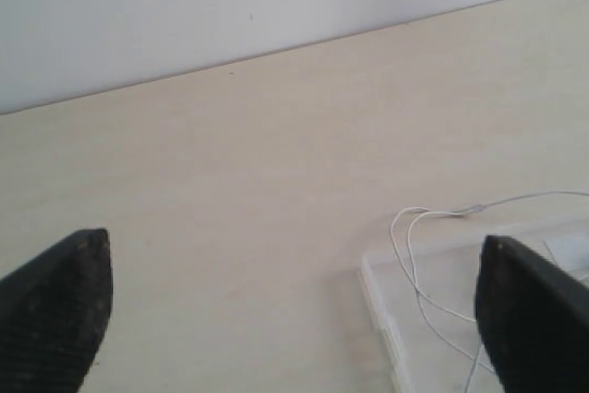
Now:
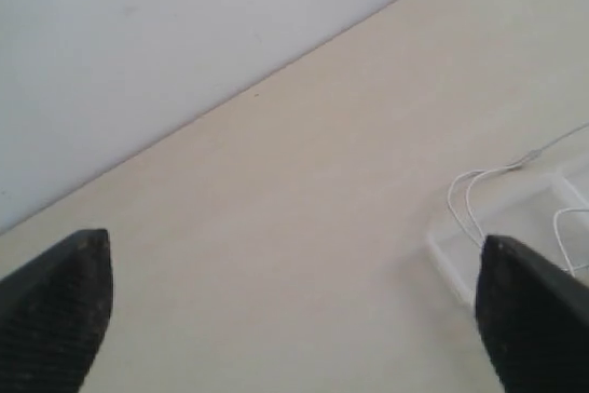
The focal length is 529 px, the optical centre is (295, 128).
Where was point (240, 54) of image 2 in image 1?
[228, 29]
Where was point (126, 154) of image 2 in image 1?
[82, 93]
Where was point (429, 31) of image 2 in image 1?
[413, 66]
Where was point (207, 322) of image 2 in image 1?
[124, 283]
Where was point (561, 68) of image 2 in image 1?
[521, 137]
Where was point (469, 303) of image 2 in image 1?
[384, 330]
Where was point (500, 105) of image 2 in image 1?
[459, 154]
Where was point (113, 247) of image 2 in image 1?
[43, 182]
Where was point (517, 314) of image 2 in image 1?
on the gripper
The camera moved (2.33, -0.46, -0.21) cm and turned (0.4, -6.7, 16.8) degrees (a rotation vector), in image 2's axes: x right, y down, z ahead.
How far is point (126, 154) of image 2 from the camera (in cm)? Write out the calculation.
Same point in image 1: (82, 93)
Lens distortion: small
Without the rotation = (82, 93) rotated by (-0.4, 6.7, -16.8) degrees = (150, 150)
Shift in x = 150 − 126 = 24 px
Pixels from centre = 150 − 295 = -145 px
Depth = (focal length × move right − pixels from centre × move ahead) / shift = (529 × 2.33 − (-145) × (-0.21)) / 24 = (1232.57 − 30.45) / 24 = 1202.12 / 24 = 50.1 cm
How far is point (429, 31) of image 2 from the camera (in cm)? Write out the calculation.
Same point in image 1: (413, 66)
Lens distortion: small
Without the rotation = (413, 66) rotated by (-0.4, 6.7, -16.8) degrees = (455, 26)
Shift in x = 455 − 429 = 26 px
Pixels from centre = 455 − 295 = 160 px
Depth = (focal length × move right − pixels from centre × move ahead) / shift = (529 × 2.33 − 160 × (-0.21)) / 26 = (1232.57 − (-33.6)) / 26 = 1266.17 / 26 = 48.7 cm
